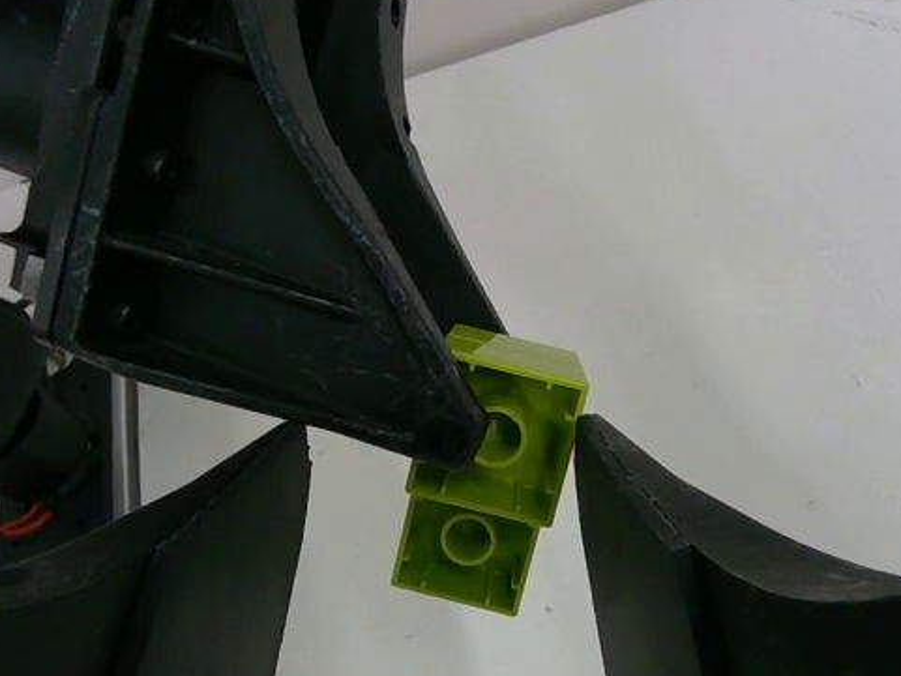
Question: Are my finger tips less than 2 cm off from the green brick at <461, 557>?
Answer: No.

